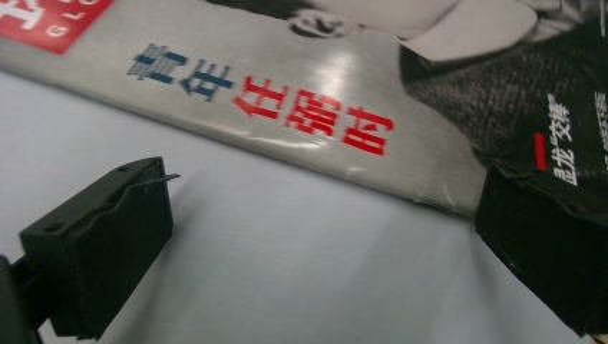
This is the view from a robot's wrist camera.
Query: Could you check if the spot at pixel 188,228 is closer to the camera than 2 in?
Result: no
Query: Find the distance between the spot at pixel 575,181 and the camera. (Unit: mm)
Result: 100 mm
